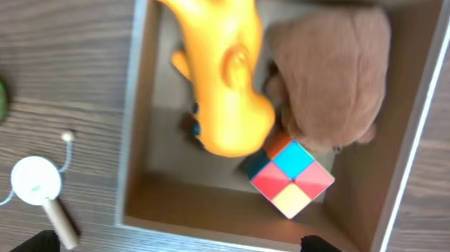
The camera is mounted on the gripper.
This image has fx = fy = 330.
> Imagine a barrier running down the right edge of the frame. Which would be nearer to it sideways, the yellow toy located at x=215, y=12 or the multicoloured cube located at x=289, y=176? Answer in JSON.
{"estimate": "the multicoloured cube"}
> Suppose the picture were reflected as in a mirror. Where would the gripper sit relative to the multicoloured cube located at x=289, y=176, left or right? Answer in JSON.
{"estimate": "right"}
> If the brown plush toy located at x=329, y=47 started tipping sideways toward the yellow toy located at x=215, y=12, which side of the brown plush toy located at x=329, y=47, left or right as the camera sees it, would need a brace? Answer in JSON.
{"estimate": "left"}
